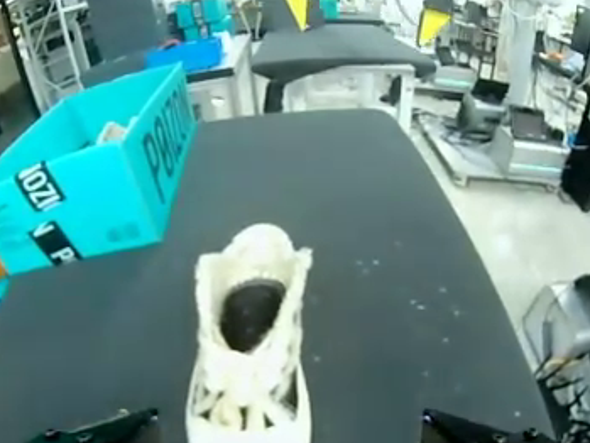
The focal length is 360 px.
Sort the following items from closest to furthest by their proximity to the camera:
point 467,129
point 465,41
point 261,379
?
point 261,379, point 467,129, point 465,41

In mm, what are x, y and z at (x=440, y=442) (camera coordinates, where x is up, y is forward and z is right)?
(-58, 78, 41)

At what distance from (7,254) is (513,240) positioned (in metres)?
1.832

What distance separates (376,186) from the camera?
0.524 m

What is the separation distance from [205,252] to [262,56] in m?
1.133

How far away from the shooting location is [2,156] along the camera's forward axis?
1.511 feet

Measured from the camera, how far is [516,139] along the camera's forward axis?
1696 millimetres

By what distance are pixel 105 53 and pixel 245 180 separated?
57.98 inches

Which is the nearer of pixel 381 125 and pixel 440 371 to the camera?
pixel 440 371

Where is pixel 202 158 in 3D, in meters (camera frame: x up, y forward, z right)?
(0.118, 0.623, -0.164)

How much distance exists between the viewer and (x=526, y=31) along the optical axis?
153.1 centimetres

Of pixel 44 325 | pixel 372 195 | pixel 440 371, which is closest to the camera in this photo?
pixel 440 371

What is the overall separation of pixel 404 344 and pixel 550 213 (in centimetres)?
192.8

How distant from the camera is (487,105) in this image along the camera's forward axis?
6.766 feet

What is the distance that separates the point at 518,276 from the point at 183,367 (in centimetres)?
148.0

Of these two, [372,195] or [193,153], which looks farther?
[193,153]

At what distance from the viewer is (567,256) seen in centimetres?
142.0

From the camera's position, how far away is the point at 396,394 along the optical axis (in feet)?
0.904

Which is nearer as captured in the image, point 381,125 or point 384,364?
point 384,364

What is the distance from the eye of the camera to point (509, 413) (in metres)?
0.248

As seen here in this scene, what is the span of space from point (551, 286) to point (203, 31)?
6.487ft

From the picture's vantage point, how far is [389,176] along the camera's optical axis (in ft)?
1.793

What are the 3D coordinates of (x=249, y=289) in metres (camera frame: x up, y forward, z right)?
(-0.057, 0.292, -0.038)
